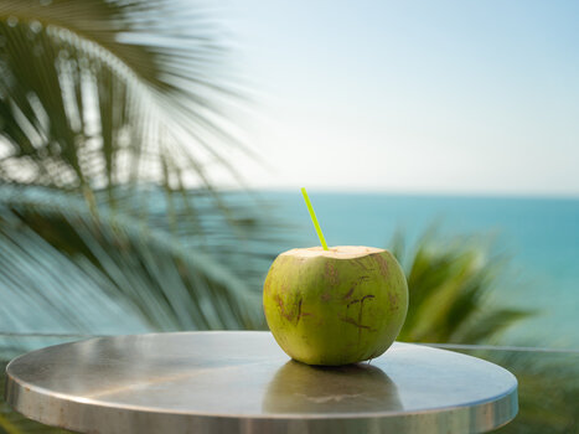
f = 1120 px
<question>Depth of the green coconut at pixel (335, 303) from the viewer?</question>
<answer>124.9cm.</answer>
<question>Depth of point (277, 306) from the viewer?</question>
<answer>129.5cm.</answer>
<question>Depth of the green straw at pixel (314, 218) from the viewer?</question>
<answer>136.1cm.</answer>
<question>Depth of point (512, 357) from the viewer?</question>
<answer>164.4cm.</answer>
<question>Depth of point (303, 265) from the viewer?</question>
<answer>127.2cm.</answer>
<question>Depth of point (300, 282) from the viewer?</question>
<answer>126.6cm.</answer>
